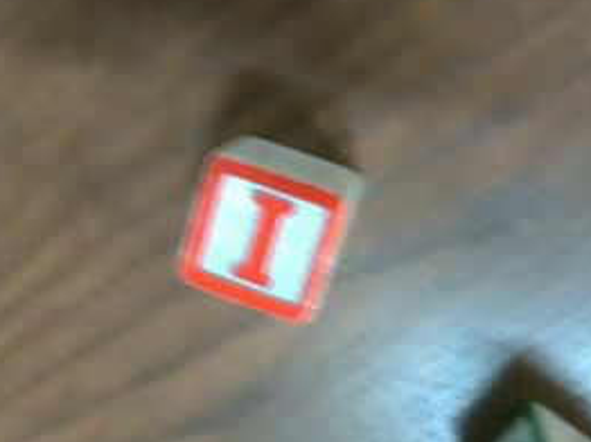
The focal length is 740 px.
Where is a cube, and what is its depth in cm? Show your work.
Location: (271, 208)
Opposite edges: (196, 202), (339, 252)
Size in the image = sqrt((339 - 196)^2 + (252 - 202)^2) = 151 px
True size: about 3.1 cm
Distance from the camera = focal length * true size / size in the image = 740 * 3.1 / 151 = 15.2 cm
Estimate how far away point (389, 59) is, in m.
0.169
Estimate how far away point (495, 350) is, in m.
0.180
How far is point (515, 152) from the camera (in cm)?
16.8
